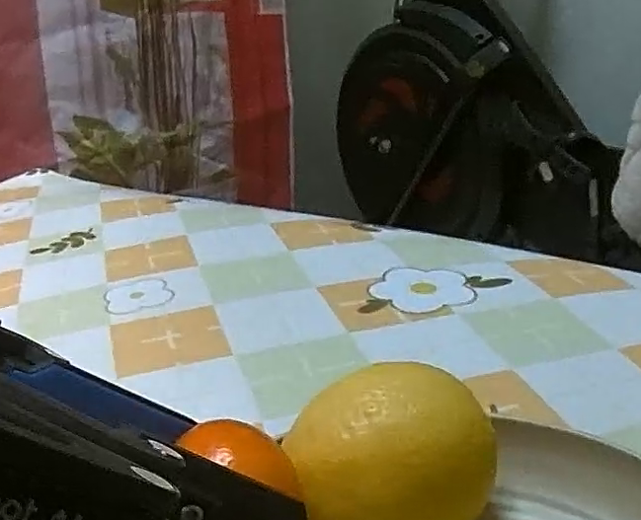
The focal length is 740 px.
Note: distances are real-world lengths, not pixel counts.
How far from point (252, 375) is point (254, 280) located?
0.323 feet

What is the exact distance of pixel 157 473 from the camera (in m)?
0.12

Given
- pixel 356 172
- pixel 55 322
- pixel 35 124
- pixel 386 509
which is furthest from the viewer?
pixel 356 172

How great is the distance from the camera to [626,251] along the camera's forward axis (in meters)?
0.98

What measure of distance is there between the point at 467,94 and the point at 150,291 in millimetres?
860

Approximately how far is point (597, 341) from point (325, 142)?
1335 mm

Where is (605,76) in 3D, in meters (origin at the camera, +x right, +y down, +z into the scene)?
(0.505, -0.359, 1.265)

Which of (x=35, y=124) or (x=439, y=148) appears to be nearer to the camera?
(x=35, y=124)

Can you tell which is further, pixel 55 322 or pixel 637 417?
pixel 55 322

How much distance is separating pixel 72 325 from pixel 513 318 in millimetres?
226

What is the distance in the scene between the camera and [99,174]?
3.495 feet

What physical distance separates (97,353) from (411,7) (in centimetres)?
104.0

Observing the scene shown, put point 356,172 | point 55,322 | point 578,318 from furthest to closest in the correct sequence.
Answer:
point 356,172, point 55,322, point 578,318

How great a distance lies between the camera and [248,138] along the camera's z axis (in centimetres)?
117.4

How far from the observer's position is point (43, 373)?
16.6cm

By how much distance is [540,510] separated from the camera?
0.696 feet

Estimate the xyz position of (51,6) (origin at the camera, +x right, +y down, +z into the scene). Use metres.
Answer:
(-0.375, -0.367, 0.943)

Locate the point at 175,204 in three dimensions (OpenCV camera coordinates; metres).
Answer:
(-0.107, -0.043, 0.541)

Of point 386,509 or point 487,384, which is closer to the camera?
point 386,509

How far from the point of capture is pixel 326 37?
154.7 centimetres

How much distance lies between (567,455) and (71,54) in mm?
953

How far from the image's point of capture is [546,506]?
0.697ft

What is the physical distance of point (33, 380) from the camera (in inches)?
6.42
